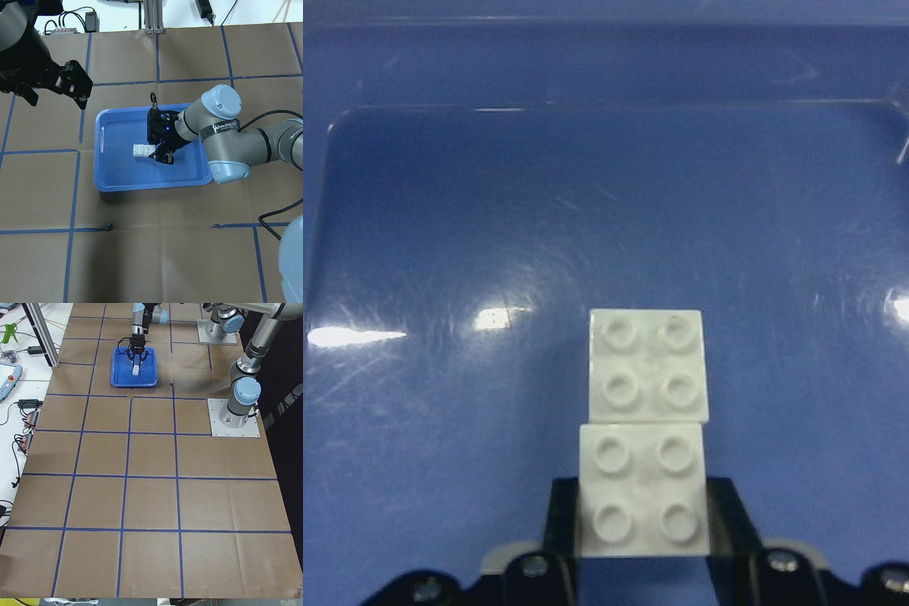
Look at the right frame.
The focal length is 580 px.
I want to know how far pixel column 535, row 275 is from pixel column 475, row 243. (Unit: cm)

2.3

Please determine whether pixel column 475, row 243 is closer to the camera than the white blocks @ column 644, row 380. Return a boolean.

False

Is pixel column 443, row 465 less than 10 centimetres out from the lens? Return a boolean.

False

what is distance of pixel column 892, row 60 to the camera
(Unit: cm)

21.3

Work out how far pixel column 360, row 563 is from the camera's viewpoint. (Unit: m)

0.155

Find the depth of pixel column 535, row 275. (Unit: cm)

19.0

